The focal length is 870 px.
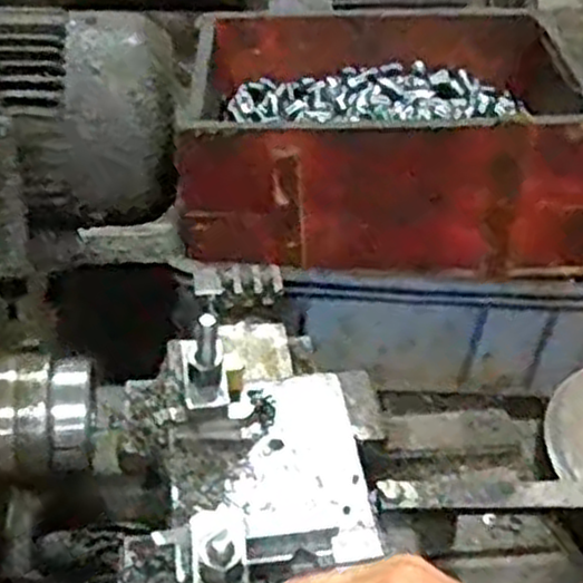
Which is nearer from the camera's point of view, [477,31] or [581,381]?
[581,381]

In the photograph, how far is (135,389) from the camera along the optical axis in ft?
2.055

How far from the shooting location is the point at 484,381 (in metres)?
0.842

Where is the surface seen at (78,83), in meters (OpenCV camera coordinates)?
(-0.176, -0.172, 0.711)

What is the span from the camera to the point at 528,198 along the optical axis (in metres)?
0.719

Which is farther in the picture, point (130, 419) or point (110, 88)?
point (110, 88)

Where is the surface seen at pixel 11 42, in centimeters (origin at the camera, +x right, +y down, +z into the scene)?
(-23.6, -20.9, 72.4)

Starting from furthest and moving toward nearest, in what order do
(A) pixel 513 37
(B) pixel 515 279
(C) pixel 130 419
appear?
(A) pixel 513 37, (B) pixel 515 279, (C) pixel 130 419

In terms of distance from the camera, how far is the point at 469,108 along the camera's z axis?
83.0cm

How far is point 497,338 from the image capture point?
2.646 feet

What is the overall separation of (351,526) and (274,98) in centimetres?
49.9

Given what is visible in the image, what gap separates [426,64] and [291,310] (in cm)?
30.5

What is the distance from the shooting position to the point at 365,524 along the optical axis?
49.0 centimetres

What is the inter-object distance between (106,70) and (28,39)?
0.075 m

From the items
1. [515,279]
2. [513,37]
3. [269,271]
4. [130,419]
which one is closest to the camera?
[130,419]

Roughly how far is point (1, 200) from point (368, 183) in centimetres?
29.0

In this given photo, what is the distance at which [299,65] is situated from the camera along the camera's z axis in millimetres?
881

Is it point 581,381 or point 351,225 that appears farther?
point 351,225

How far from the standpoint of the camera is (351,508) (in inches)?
19.62

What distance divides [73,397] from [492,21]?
0.591m

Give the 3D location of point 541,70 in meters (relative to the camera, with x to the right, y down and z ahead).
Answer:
(0.249, -0.220, 0.872)

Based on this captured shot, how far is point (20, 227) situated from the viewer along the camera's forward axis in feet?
2.239

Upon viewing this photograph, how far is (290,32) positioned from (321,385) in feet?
1.428
